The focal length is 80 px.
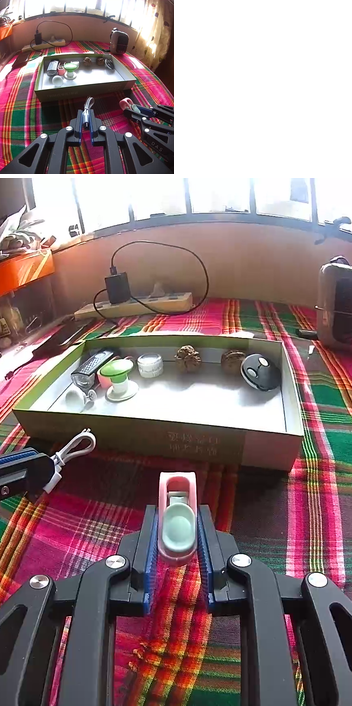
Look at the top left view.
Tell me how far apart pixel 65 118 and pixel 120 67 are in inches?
8.86

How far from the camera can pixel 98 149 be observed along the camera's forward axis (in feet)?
0.342

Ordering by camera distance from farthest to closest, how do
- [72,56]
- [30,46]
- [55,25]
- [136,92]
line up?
[55,25] > [30,46] > [72,56] > [136,92]

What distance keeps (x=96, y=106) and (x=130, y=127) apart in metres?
0.086

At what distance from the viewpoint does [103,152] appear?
0.331 ft

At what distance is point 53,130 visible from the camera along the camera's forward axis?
0.118 meters

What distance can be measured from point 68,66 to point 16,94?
0.155 m

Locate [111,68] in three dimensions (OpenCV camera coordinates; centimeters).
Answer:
(8.0, -6.2, 25.8)

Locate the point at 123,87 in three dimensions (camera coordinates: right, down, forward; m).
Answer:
(0.091, 0.001, 0.195)

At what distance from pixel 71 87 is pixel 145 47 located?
2.692ft

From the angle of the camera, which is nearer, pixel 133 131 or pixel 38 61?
pixel 133 131

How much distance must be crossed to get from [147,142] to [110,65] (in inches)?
9.65

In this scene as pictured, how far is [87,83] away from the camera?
207 mm

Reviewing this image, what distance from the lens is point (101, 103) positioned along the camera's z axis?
0.559 feet

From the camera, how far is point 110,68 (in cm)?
25.9

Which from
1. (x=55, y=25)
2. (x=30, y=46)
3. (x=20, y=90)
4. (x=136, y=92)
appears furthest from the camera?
(x=55, y=25)

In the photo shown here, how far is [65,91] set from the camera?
0.146 m

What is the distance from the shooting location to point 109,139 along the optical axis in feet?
0.197

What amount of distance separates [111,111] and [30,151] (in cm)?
15.5

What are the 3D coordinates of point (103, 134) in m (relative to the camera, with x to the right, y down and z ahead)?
(0.016, 0.046, 0.070)

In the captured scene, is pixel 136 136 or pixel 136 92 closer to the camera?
pixel 136 136

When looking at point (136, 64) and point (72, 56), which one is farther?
point (136, 64)

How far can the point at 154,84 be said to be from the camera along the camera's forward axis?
10.63 inches
